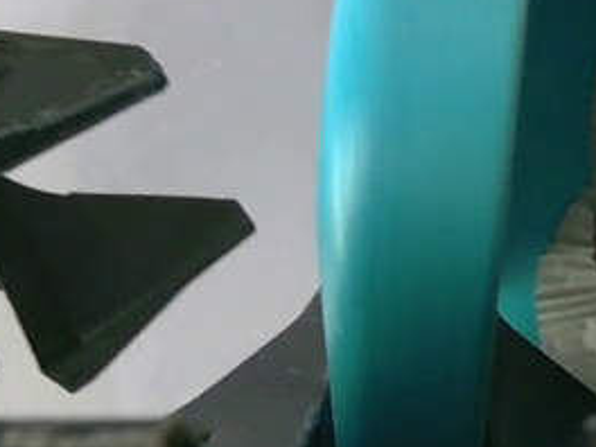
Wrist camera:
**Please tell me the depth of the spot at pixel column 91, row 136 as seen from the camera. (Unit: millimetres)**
The estimated depth of the spot at pixel column 91, row 136 from the camera is 449 mm.

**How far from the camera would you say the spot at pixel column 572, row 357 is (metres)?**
The camera sees the spot at pixel column 572, row 357 at a depth of 0.257 m.

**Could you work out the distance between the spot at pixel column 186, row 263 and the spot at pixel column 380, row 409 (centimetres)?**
The segment joining the spot at pixel column 186, row 263 and the spot at pixel column 380, row 409 has a length of 21.3 cm.

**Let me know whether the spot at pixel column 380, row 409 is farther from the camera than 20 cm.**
No

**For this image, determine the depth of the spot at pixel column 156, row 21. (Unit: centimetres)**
The distance from the camera to the spot at pixel column 156, row 21 is 43.8 cm.

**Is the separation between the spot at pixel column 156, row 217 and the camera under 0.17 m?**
No

